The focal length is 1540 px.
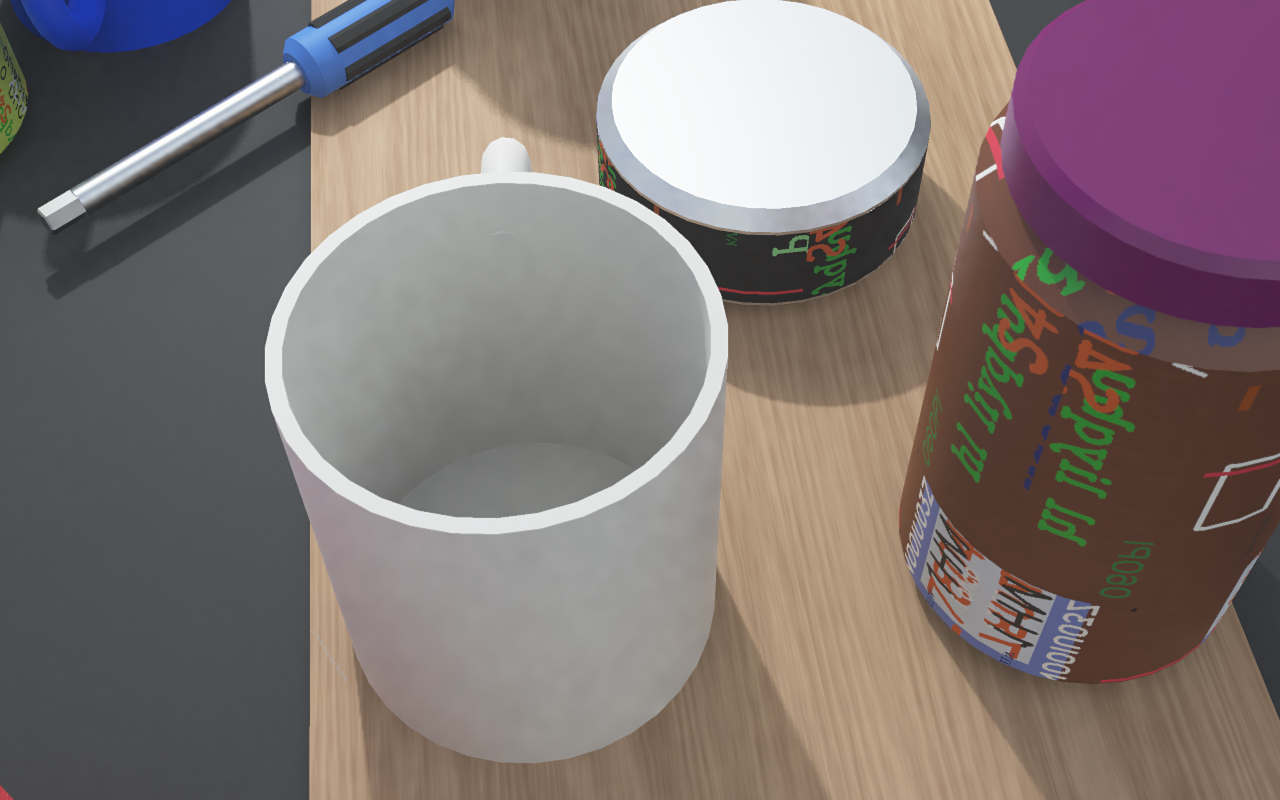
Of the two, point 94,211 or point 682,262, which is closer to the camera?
point 682,262

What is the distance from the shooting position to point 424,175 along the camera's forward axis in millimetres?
424

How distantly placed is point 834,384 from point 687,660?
0.291 ft

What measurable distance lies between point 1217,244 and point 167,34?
1.106 feet

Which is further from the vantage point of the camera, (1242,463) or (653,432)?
(653,432)

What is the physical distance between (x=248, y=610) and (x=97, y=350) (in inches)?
3.55

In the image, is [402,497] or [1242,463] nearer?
[1242,463]

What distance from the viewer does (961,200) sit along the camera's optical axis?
1.364 feet

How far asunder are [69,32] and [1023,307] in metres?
0.283

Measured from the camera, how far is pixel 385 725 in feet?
1.072

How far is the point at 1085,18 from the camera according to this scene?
25.7 cm

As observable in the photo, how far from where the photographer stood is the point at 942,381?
29.5cm

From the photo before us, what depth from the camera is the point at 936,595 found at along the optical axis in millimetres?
330

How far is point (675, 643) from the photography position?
12.22 inches

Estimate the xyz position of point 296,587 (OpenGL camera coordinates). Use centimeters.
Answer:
(-7.8, -4.3, -35.0)

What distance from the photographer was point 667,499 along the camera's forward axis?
264 mm

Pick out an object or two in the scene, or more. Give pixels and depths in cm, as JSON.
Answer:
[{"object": "screwdriver", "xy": [306, 69], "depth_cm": 42.9}]

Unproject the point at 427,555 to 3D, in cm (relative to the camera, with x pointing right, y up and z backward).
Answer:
(-3.5, -2.6, -25.6)
